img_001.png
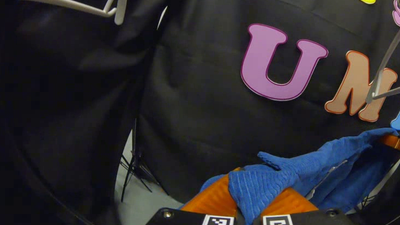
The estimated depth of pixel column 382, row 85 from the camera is 403 millimetres.
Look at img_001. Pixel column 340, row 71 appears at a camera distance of 468 millimetres.
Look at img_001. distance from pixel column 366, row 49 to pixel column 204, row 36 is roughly 652 millimetres
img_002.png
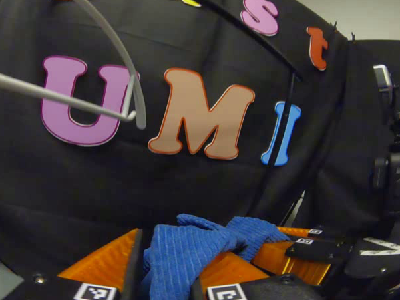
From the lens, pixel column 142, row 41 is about 533 millimetres away.
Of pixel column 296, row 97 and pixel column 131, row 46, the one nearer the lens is pixel column 131, row 46.
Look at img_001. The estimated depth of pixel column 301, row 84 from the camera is 532 millimetres.
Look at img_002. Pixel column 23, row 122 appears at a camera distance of 456 millimetres.
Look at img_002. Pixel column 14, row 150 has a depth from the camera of 459 millimetres.
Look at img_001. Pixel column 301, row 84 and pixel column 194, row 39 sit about 437 millimetres from each other.
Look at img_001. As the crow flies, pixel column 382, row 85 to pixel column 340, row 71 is 235 millimetres.
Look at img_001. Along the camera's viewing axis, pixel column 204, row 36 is 573 millimetres out.
